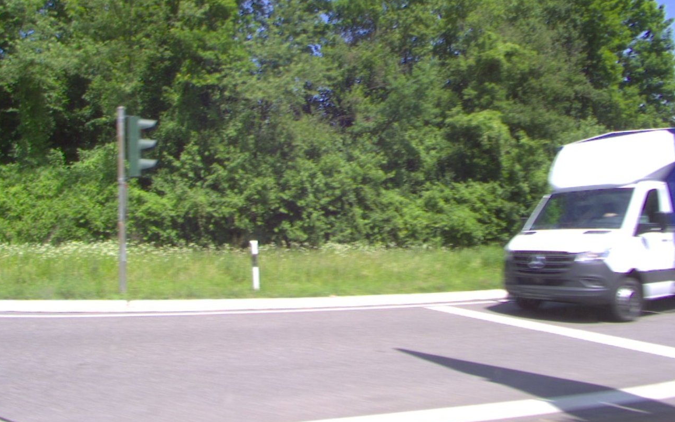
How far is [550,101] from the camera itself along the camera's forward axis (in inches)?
1251

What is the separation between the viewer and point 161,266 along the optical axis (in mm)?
13784

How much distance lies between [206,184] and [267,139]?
11.3ft

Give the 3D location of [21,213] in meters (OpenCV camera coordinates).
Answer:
(-11.91, 0.08, 18.71)

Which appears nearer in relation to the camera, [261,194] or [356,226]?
[261,194]

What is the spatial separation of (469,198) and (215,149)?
11.6 m

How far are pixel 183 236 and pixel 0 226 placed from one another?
258 inches

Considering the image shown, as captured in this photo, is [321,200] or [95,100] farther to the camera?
[95,100]

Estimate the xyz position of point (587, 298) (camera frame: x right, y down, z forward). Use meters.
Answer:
(3.74, 1.27, 8.01)

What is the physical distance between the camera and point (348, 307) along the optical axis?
983 cm

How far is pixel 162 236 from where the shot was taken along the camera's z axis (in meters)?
19.8

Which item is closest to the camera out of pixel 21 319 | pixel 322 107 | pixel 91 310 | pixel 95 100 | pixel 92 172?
pixel 21 319

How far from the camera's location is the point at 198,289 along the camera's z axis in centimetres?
1192

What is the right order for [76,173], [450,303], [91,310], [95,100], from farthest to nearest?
[95,100] > [76,173] > [450,303] > [91,310]

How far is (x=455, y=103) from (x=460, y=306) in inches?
824

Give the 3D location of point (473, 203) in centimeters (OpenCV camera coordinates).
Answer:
(615, -32, 2398)

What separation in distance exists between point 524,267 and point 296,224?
43.2ft

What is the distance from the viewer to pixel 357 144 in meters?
24.7

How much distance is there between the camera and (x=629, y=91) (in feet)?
122

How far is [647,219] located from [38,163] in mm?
21079

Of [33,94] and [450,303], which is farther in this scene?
[33,94]

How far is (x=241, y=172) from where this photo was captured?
2080 centimetres

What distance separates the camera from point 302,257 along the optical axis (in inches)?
687
